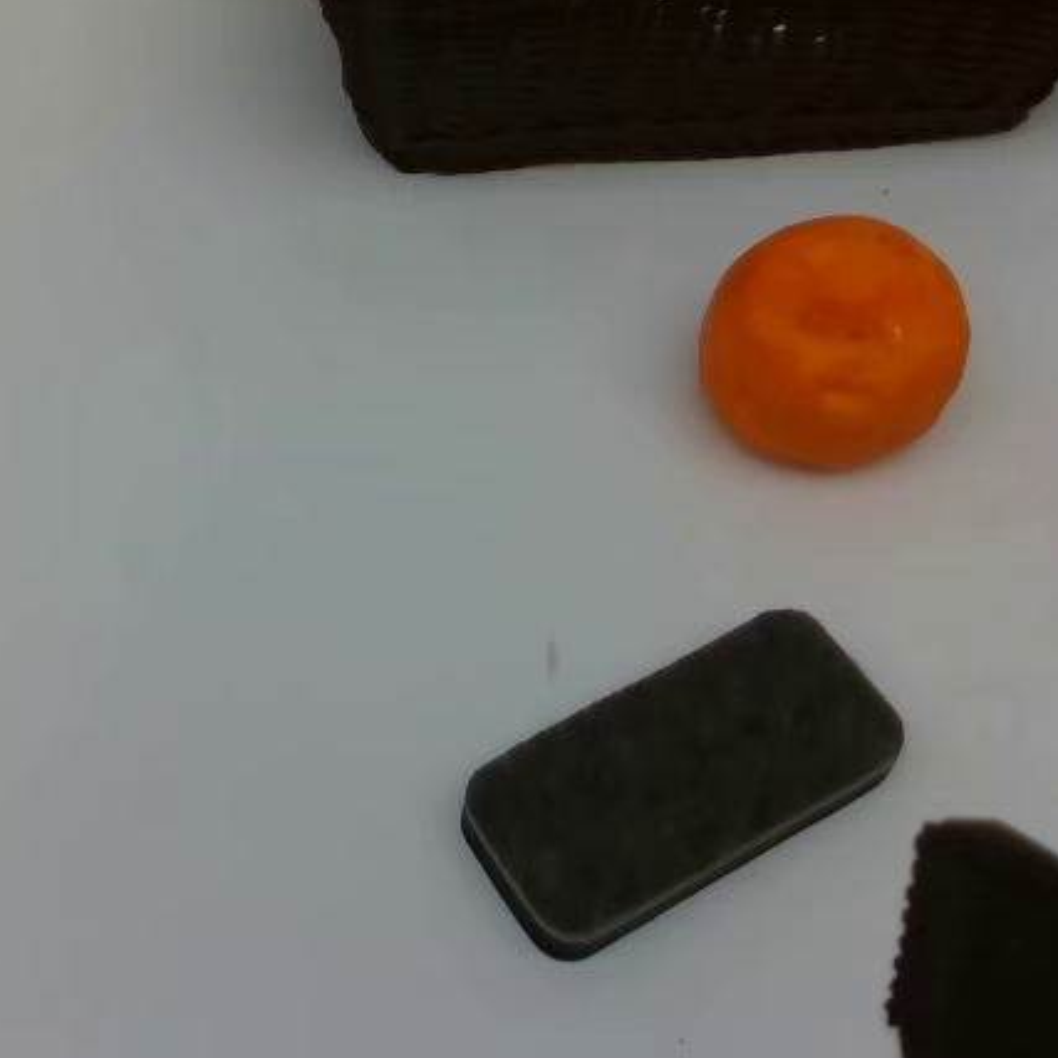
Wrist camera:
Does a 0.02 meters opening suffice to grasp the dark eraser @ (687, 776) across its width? No
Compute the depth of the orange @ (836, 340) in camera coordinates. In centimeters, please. 42.1 centimeters
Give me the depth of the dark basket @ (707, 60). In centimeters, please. 48.1 centimeters
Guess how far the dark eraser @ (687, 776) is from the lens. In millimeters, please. 379 millimeters
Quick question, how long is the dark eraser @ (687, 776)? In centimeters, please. 11.4 centimeters
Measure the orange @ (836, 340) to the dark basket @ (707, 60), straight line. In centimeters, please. 11.5 centimeters
